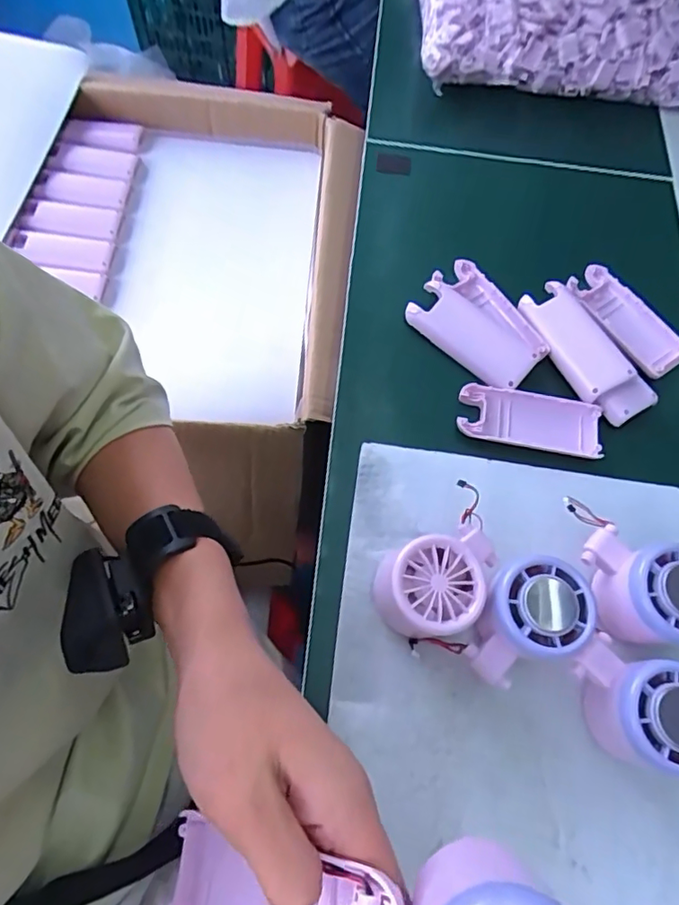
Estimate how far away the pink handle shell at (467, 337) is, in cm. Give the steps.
Edge pixels: (424, 287), (532, 369)
Real size ~ 10.6 cm
Size in the image = sqrt((532 - 424)**2 + (369 - 287)**2) = 136 px
Focal length ~ 550 px
Distance from the camera = focal length * real size / size in the image = 550 * 10.6 / 136 = 42.9 cm
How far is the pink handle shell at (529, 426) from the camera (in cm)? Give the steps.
Edge pixels: (456, 418), (601, 444)
Real size ~ 10.7 cm
Size in the image = sqrt((601 - 456)**2 + (444 - 418)**2) = 147 px
Distance from the camera = focal length * real size / size in the image = 550 * 10.7 / 147 = 40.0 cm
